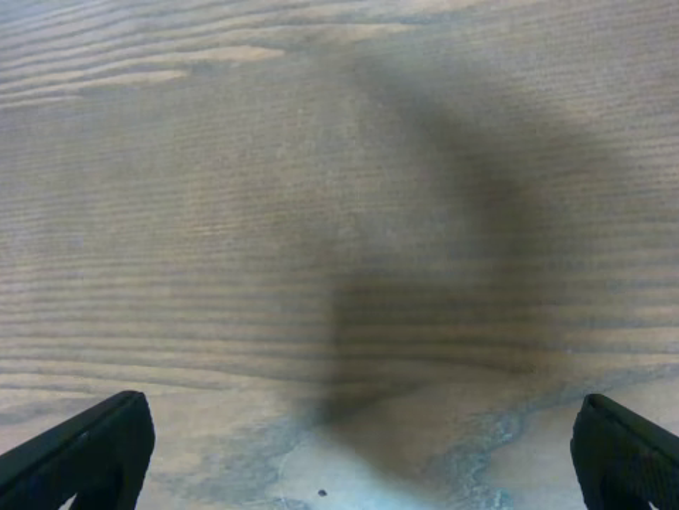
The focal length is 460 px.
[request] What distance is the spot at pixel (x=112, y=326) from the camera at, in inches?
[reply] 9.3 in
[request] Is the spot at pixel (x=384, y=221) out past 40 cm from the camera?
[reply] no
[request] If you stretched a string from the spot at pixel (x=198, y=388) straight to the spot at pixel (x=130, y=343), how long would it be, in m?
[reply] 0.045 m
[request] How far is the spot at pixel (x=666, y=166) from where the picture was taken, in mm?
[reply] 188 mm
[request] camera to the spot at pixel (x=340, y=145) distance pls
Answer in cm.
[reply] 23.3 cm
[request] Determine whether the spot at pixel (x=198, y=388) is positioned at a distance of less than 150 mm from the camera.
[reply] no
